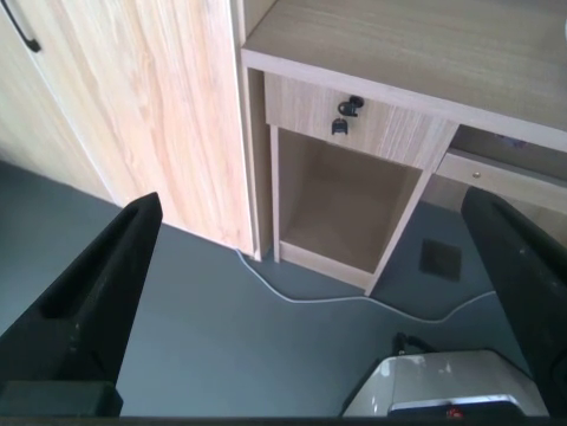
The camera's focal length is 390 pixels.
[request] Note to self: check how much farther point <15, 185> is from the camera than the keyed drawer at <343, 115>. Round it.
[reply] About 0.67m
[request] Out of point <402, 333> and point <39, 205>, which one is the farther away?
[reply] Point <39, 205>
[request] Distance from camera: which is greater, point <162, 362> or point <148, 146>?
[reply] Point <162, 362>
